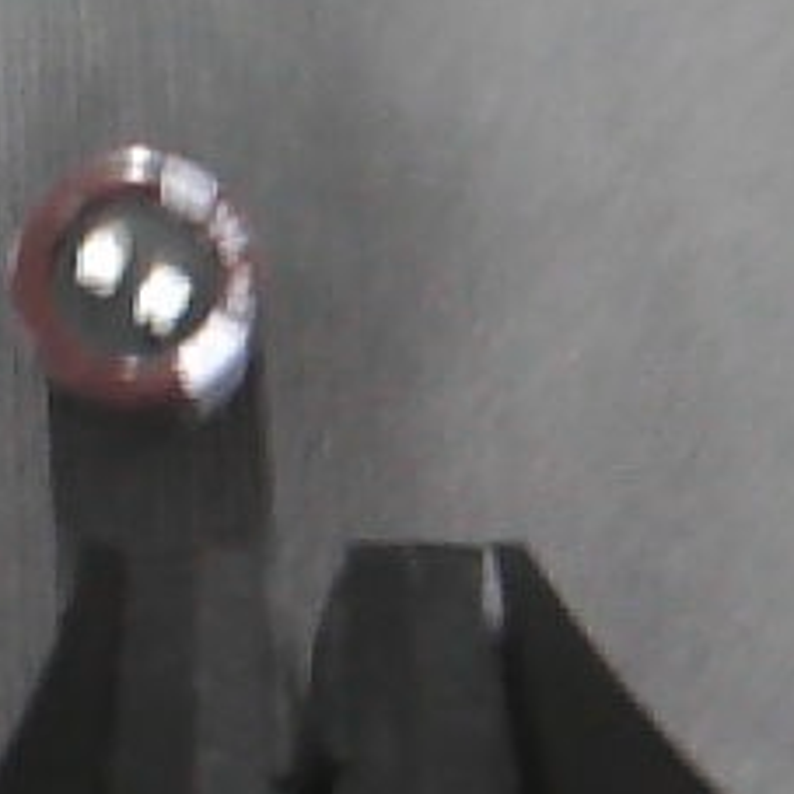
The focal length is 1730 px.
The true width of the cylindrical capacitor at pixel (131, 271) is 2.9 centimeters.
